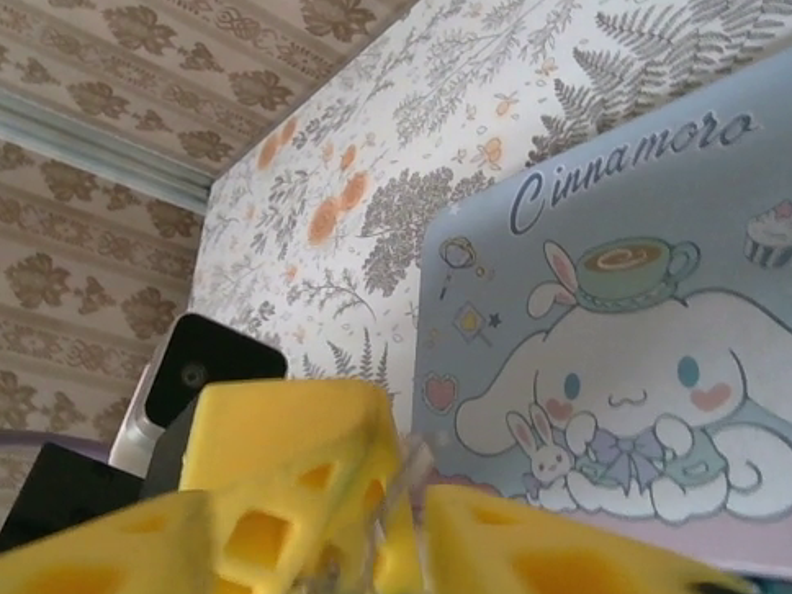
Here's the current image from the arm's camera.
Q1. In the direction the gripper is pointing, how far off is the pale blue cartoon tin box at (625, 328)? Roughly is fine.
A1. 9 centimeters

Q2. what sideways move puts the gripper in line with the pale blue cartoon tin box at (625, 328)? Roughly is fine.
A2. Right 9 centimeters

